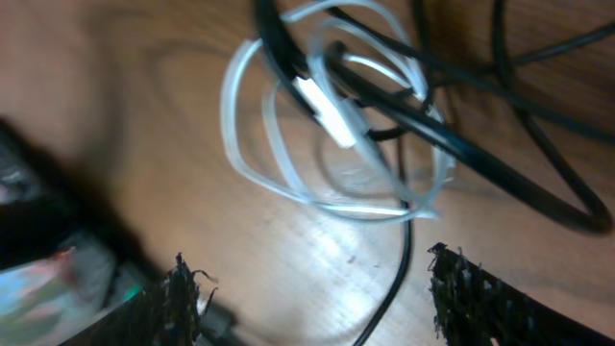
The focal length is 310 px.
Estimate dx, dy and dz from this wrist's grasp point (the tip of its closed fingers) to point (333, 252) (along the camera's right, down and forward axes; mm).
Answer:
(20, 19, 113)

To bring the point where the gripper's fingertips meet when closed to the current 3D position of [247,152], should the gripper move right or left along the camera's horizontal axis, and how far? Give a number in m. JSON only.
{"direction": "left", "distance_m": 0.043}

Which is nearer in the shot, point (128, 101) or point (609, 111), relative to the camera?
point (609, 111)

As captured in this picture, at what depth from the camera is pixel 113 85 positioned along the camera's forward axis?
29.6 cm

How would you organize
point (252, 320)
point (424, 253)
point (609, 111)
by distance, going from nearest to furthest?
point (609, 111) → point (424, 253) → point (252, 320)

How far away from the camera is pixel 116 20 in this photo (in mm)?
288

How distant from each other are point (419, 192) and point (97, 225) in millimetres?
303

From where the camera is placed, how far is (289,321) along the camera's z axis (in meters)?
0.227

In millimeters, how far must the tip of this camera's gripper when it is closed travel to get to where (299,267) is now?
130

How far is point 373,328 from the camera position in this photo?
19.9cm

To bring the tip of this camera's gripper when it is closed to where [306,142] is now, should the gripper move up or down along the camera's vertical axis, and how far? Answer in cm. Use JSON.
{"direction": "up", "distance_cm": 5.4}

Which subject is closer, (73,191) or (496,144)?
(496,144)

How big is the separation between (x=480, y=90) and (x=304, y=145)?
108mm

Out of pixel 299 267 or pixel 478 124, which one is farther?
pixel 299 267

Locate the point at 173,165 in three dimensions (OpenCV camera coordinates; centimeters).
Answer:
(-11.3, -0.5, 26.8)

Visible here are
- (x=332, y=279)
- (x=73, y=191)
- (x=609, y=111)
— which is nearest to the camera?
(x=609, y=111)

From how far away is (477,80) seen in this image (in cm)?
16.4

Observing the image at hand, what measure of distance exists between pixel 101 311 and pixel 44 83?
262 millimetres

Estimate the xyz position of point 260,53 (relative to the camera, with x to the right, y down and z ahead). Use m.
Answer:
(-0.031, -0.084, 0.222)

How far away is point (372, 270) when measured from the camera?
19.7 centimetres

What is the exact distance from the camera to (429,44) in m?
0.173

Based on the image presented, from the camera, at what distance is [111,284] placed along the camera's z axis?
0.279 m

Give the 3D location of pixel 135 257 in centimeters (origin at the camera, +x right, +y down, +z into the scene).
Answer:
(-16.0, 8.1, 29.5)

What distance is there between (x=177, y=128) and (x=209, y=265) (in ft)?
0.389

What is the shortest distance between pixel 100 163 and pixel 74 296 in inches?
4.97

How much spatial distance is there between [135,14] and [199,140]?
134 millimetres

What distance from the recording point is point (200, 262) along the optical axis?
0.263 metres
